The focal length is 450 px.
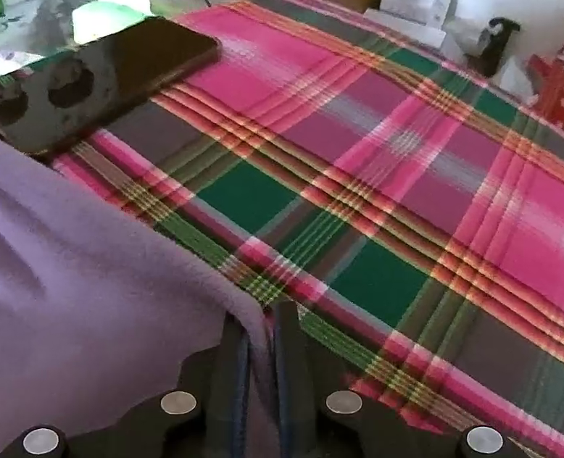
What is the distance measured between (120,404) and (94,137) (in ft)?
0.531

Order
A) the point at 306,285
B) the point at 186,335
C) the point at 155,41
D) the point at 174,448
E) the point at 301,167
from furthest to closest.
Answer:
the point at 155,41, the point at 301,167, the point at 306,285, the point at 186,335, the point at 174,448

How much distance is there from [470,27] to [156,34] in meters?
1.125

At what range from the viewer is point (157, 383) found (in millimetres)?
132

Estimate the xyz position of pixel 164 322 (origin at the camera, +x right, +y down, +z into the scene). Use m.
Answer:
(-0.037, 0.030, 0.136)

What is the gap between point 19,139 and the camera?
0.216 metres

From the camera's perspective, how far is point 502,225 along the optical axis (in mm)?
236

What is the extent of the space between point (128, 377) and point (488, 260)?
18.2 cm

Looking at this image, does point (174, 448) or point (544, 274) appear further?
point (544, 274)

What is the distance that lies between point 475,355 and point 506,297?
41 millimetres

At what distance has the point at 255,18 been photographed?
0.356 m

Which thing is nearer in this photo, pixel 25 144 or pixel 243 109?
pixel 25 144

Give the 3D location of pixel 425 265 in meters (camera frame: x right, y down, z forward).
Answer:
(0.070, 0.018, 0.211)

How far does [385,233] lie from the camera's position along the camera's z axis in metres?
0.220

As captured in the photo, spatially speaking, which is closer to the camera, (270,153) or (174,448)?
(174,448)

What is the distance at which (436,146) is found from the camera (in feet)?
0.898

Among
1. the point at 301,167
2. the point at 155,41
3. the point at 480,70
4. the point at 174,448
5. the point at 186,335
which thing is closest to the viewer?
the point at 174,448

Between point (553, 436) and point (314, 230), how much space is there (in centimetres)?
15.3

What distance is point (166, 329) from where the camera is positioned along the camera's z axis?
0.136m

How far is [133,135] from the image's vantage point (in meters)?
0.241

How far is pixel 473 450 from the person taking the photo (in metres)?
0.063

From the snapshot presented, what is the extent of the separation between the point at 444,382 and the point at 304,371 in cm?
10.8

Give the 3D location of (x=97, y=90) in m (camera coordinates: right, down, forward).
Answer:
(-0.114, -0.084, 0.250)
